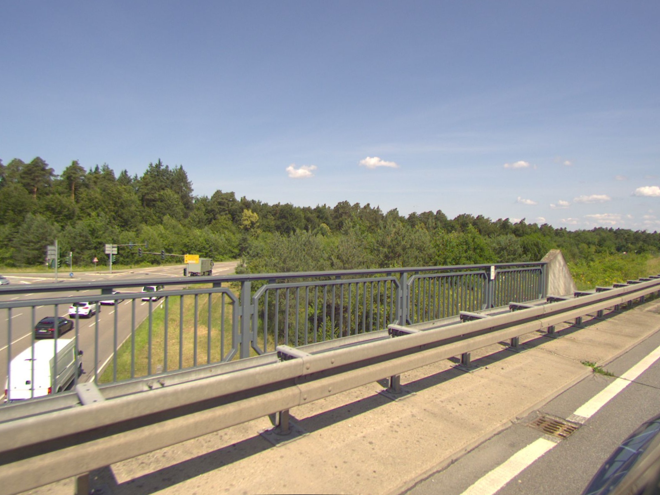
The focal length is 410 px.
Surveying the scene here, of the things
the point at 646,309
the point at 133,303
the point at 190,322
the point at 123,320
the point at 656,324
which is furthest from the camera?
the point at 133,303

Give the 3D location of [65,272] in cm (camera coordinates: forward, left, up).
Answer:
(7679, 5147, -470)

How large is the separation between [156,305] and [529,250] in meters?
61.9

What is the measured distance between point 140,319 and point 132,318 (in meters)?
1.00

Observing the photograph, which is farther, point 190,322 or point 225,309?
point 225,309

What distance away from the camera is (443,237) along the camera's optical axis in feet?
151

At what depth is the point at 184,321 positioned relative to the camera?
43788 mm

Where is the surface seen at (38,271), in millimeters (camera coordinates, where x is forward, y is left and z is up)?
(75207, 55976, -4440)

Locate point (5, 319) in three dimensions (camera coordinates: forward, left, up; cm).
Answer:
(3635, 3017, -643)

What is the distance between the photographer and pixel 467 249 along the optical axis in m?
55.1

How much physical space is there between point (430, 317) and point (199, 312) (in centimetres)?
4147

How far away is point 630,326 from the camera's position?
7657 millimetres

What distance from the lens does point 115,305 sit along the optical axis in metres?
46.3

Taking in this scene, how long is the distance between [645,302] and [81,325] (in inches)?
1596

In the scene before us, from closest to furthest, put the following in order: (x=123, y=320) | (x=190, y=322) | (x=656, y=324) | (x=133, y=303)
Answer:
(x=656, y=324) → (x=123, y=320) → (x=190, y=322) → (x=133, y=303)

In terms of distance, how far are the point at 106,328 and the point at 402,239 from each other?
27.8 meters

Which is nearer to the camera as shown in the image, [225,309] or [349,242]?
[349,242]

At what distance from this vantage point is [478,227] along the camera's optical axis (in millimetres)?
57883

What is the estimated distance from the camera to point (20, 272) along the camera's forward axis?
74.0 metres

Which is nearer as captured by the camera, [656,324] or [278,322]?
[656,324]

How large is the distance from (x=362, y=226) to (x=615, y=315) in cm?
3952

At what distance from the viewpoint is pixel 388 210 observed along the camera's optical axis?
4143 cm

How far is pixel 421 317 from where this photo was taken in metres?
12.5
